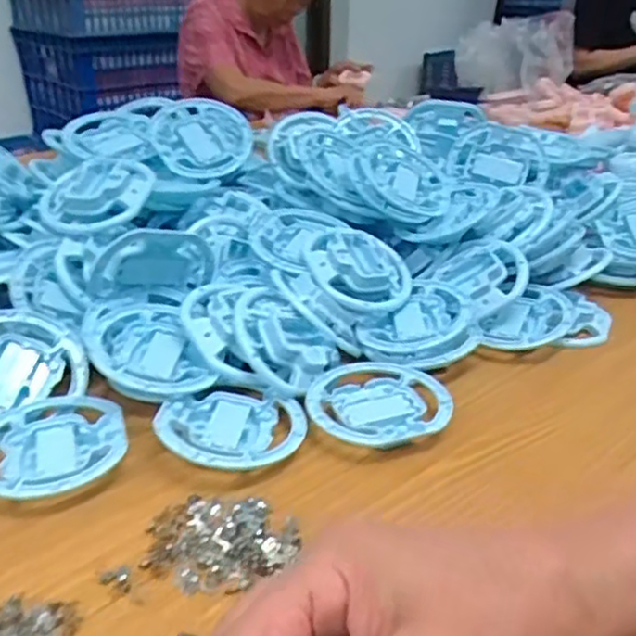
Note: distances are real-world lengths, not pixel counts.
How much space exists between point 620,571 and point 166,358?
0.378 metres

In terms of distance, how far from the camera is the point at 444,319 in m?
0.597

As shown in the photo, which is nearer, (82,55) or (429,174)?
(429,174)

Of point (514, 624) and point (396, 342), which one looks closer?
point (514, 624)

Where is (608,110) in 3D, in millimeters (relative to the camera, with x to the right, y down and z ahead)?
(589, -420, 1365)

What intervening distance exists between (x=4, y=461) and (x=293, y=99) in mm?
1210

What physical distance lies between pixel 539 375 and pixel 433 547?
40.3 centimetres

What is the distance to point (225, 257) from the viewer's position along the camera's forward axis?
0.628 metres

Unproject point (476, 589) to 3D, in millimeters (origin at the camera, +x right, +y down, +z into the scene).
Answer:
(49, 84, 208)

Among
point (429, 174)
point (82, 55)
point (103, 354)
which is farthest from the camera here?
point (82, 55)

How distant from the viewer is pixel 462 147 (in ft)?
2.526

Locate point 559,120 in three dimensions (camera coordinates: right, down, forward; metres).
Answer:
(0.529, -0.433, 1.475)

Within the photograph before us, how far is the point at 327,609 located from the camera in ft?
0.689

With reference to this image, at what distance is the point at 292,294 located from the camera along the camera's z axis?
0.566 m

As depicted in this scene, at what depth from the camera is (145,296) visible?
57.8cm

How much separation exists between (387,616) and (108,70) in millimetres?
2483

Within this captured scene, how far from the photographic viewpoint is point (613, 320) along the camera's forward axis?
675mm

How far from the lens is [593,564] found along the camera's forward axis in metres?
0.228

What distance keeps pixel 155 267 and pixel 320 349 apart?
161 millimetres

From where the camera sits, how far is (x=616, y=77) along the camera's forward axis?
1715 millimetres

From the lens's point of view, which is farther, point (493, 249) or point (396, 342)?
point (493, 249)

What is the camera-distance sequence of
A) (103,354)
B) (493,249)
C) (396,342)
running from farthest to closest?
(493,249) → (396,342) → (103,354)

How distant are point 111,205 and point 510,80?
1.346 metres
